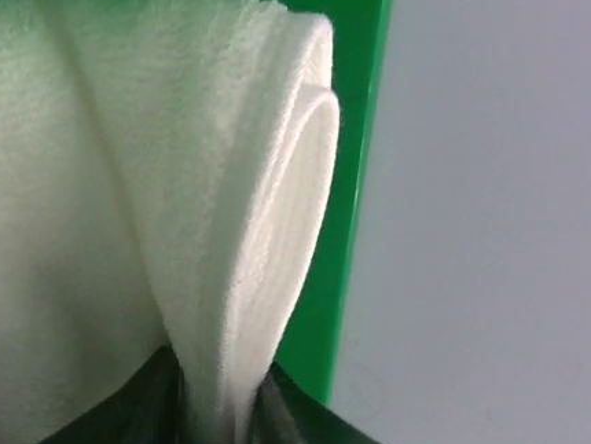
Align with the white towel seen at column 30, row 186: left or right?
left
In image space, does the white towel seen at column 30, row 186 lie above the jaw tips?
yes
